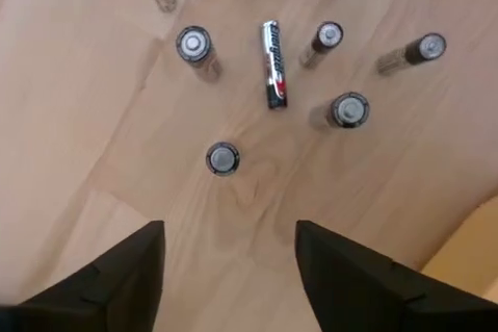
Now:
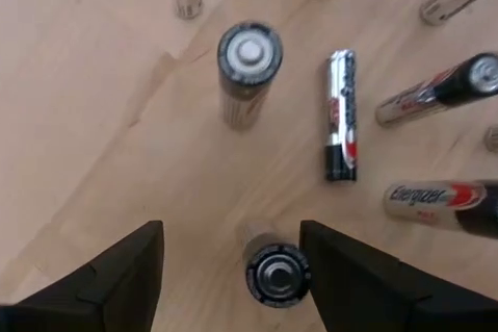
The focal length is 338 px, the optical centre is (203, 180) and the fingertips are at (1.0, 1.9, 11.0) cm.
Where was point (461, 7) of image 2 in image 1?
out of view
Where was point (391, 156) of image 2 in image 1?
[312, 87]
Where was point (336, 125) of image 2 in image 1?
[270, 71]
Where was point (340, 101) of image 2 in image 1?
[270, 55]
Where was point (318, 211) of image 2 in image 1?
[266, 130]
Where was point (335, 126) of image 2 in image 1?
[269, 72]
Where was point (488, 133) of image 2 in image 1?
[377, 62]
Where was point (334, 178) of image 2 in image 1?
[272, 107]
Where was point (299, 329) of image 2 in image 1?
[264, 204]
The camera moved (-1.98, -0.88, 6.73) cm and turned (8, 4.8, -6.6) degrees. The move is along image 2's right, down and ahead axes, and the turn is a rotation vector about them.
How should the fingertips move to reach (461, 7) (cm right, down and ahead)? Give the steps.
Same point in image 1: out of view, so can't triangulate
Estimated depth ≈ 10.4 cm
Right of the camera = (x − centre x) × depth ÷ focal length = (461 − 203) × 10.4 ÷ 338 = 7.9 cm
Down from the camera = (y − centre y) × depth ÷ focal length = (7 − 180) × 10.4 ÷ 338 = -5.3 cm
From the fingertips = (right, down, depth) − fingertips = (7.9, -5.3, 10.4) − (1.0, 1.9, 11.0) = (6.9, -7.2, -0.6) cm
If I closed now, would that point be between the fingertips? no
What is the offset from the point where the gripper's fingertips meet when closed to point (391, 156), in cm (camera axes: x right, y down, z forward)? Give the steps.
Same point in image 1: (312, 87)
Lens distortion: small
With the camera's turn undone = (312, 87) rotated by (-8, -4.8, 6.6) degrees = (286, 148)
Disparity in x = 286 − 391 = -105 px
Pixels from centre = 286 − 203 = 83 px
Depth = (focal length × move right − pixels from centre × move ahead) ÷ disparity = (338 × (-1.98) − 83 × 6.73) ÷ (-105) = (-669.24 − 558.59) ÷ (-105) = -1227.83 ÷ (-105) = 11.7 cm
Right of the camera = (x − centre x) × depth ÷ focal length = (391 − 203) × 11.7 ÷ 338 = 6.5 cm
Down from the camera = (y − centre y) × depth ÷ focal length = (156 − 180) × 11.7 ÷ 338 = -0.8 cm
From the fingertips = (right, down, depth) − fingertips = (6.5, -0.8, 11.7) − (1.0, 1.9, 11.0) = (5.5, -2.7, 0.7) cm
If I closed now, would that point be between the fingertips? no
